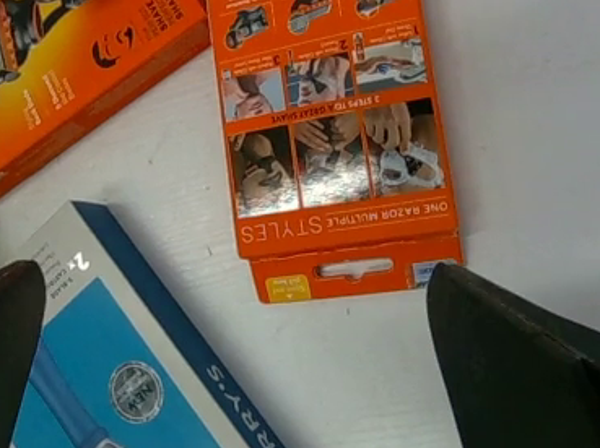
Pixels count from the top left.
- the surface at (158, 96) vs the surface at (373, 140) nearer: The surface at (373, 140)
- spatial distance the upright orange pack located at (329, 75) to the blue pack located at (142, 432): 190 mm
- estimated 3D distance, the surface at (467, 343) to the surface at (373, 140): 178 mm
- the surface at (158, 96)–the surface at (353, 338) distance: 166 mm
